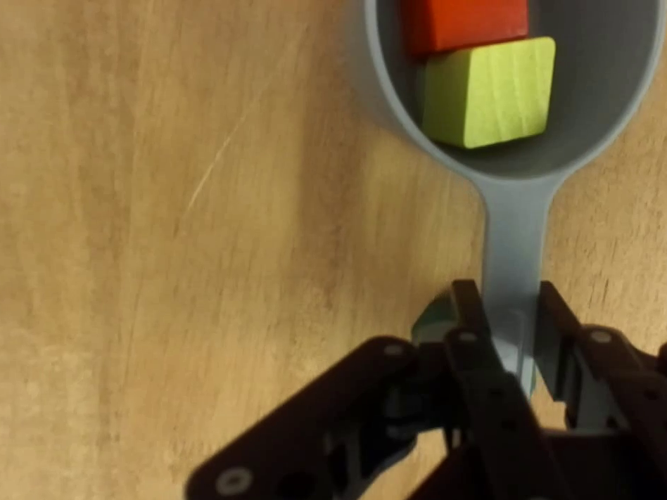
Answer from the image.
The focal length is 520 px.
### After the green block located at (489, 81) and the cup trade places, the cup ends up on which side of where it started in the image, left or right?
Left

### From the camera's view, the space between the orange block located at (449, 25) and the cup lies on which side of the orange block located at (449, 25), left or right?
Right

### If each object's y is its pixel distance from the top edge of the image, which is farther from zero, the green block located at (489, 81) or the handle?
The handle

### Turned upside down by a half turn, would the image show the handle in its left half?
Yes

